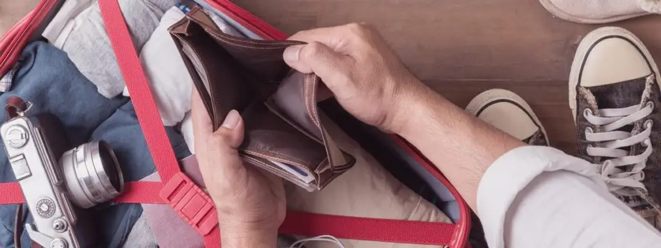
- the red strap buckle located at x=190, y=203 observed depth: 0.652 m.
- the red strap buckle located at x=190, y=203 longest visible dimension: 0.061 m.
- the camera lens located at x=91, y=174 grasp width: 0.051 m.
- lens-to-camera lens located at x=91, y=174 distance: 0.636 m.
